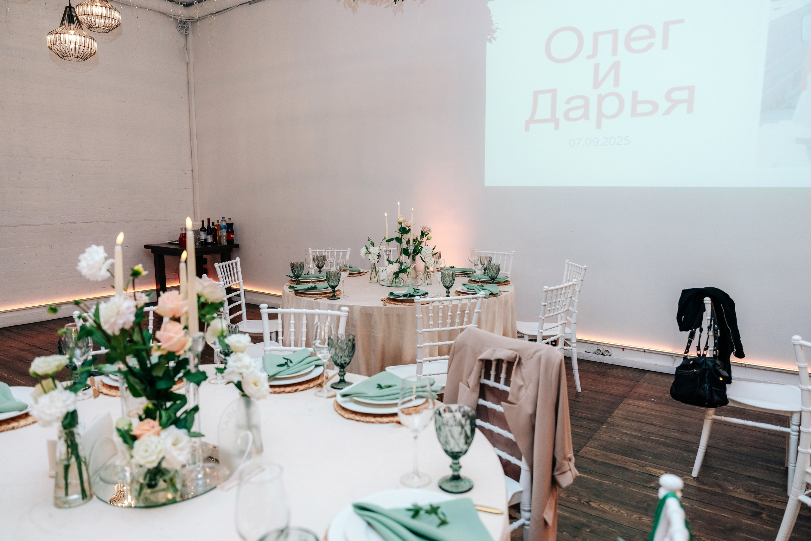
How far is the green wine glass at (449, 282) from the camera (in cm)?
328.4
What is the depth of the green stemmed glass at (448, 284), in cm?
328.4
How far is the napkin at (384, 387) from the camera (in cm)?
173.4
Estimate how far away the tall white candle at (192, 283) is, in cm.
120.9
